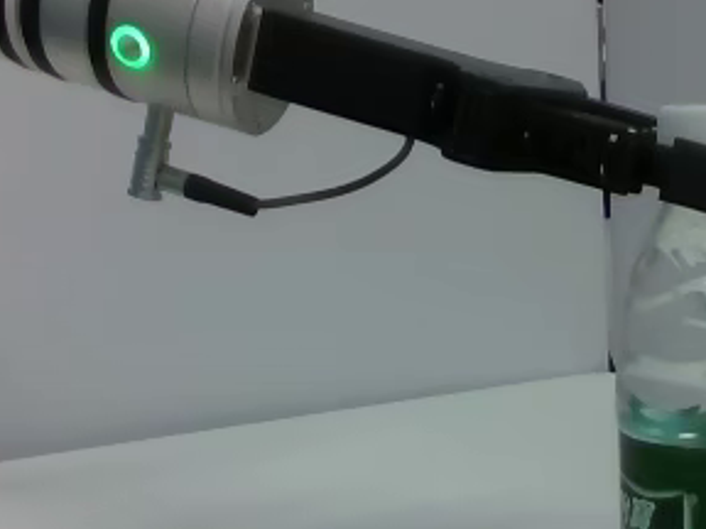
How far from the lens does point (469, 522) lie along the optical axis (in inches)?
24.84

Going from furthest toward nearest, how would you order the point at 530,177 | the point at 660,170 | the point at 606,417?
the point at 530,177 > the point at 606,417 > the point at 660,170

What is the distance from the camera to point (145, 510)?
0.685 metres

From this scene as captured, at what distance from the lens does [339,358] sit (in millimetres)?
882

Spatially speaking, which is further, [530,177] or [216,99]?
[530,177]

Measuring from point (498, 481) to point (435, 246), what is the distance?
0.232 meters

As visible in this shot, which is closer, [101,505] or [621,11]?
[101,505]

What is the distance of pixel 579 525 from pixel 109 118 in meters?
0.361

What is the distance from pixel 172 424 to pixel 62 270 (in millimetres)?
106

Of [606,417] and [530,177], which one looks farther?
[530,177]

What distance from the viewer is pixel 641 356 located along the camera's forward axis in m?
0.420

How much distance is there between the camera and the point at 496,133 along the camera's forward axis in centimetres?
42.2

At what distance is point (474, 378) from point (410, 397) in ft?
0.135

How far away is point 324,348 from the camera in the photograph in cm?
87.9

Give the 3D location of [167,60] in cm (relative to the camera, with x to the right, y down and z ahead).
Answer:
(-5.3, -5.9, 44.7)

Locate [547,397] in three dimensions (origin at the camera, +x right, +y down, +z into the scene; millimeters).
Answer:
(113, 78, 857)

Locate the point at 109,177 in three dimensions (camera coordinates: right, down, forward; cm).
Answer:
(-13.1, -4.6, 83.2)

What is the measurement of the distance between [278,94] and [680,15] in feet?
1.468

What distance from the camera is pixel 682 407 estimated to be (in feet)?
1.349

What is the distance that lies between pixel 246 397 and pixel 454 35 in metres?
0.245

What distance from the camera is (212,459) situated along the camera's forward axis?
768mm

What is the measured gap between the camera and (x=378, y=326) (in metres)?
0.888

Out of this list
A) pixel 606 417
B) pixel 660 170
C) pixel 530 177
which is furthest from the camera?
pixel 530 177
